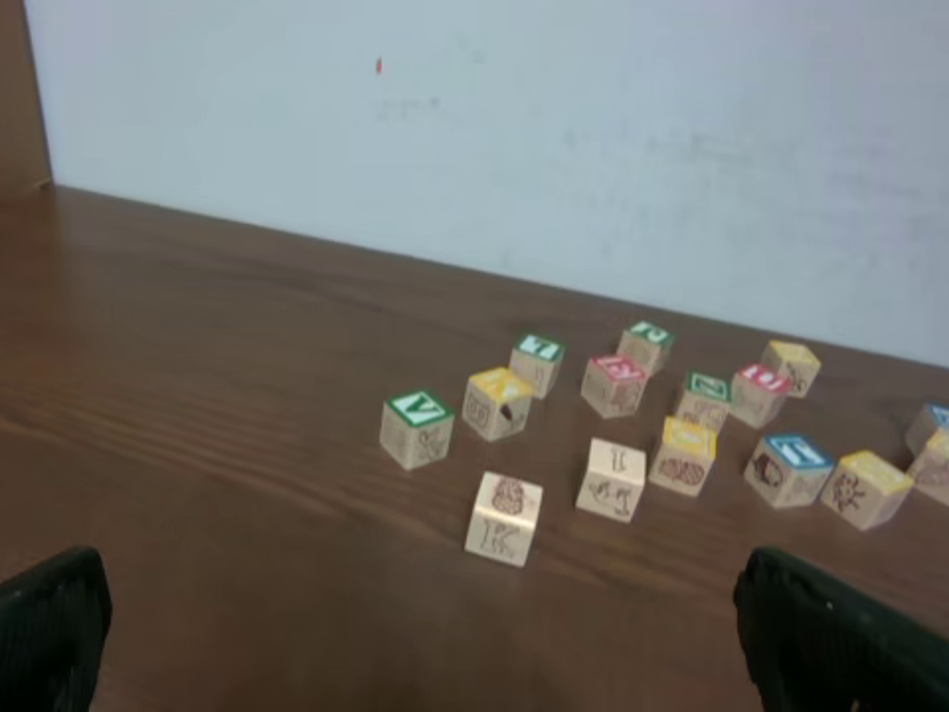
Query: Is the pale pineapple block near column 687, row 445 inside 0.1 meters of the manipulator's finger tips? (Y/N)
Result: N
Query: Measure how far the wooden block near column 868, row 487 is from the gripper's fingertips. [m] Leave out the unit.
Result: 0.370
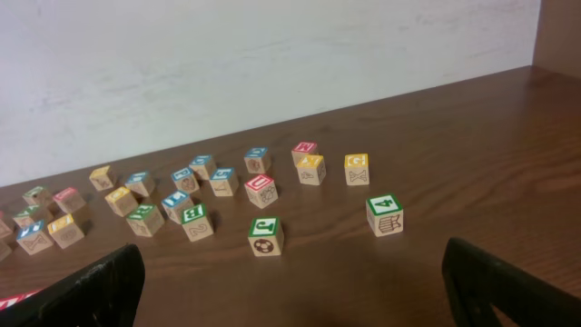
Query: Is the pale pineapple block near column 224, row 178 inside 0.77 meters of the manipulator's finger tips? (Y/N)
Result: Y
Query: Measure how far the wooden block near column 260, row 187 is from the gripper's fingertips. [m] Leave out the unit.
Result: 0.290
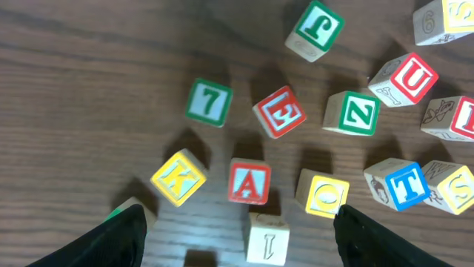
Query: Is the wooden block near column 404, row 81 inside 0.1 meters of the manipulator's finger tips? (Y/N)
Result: N
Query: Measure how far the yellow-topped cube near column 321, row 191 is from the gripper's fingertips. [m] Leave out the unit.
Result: 0.109
